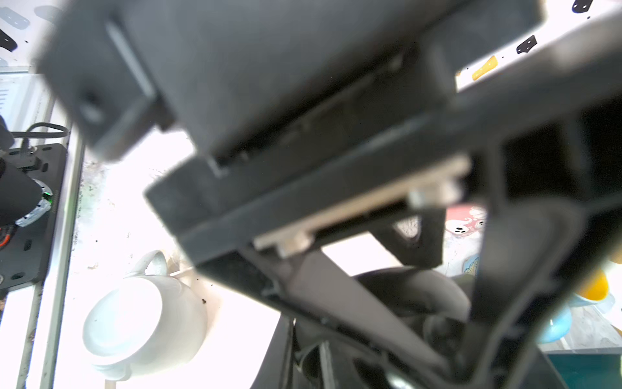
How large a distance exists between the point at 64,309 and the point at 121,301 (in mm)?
151

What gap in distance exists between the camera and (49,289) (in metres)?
0.243

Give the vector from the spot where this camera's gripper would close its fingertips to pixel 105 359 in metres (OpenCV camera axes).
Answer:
(-0.133, 0.054, 0.051)

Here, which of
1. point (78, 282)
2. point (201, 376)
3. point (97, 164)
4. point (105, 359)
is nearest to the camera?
point (105, 359)

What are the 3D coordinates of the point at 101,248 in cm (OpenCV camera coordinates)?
(-25.9, 6.5, 27.5)

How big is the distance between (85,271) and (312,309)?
1.135ft

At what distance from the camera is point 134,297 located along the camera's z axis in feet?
0.547

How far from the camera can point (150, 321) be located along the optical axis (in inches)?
6.32

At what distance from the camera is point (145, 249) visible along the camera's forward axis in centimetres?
28.4

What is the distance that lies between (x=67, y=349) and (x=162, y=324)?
0.156m

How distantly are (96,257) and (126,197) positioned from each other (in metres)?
0.081

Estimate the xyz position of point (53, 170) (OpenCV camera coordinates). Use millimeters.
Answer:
(-356, -29, 308)

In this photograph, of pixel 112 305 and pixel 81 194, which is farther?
pixel 81 194

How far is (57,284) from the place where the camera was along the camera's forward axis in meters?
0.247

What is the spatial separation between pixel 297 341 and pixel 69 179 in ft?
1.363

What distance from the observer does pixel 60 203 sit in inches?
11.47

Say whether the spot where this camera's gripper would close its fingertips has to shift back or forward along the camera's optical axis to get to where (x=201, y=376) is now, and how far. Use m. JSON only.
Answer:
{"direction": "forward", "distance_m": 0.132}

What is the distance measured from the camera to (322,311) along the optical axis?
4.6 cm

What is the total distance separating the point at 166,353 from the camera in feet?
0.581

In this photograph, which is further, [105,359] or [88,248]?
[88,248]

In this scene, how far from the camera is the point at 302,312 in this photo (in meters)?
0.045

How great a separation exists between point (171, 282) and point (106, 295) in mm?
45

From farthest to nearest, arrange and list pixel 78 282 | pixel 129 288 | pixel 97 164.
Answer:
pixel 97 164 → pixel 78 282 → pixel 129 288

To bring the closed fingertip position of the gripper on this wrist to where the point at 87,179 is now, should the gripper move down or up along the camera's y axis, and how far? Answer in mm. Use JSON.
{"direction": "up", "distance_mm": 69}

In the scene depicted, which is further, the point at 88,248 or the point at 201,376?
the point at 88,248

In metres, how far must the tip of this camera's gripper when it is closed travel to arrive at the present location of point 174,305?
0.148

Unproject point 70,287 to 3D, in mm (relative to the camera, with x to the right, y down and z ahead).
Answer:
(-269, 101, 249)
